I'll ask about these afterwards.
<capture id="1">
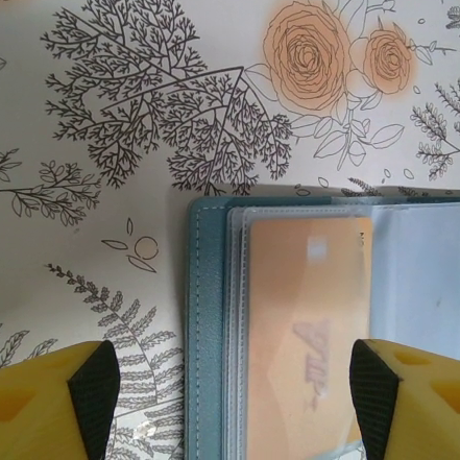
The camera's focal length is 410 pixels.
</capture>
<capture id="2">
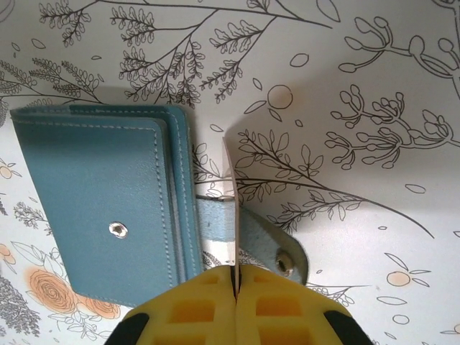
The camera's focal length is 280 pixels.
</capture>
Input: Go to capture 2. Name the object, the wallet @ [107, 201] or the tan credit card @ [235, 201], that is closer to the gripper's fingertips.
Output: tan credit card
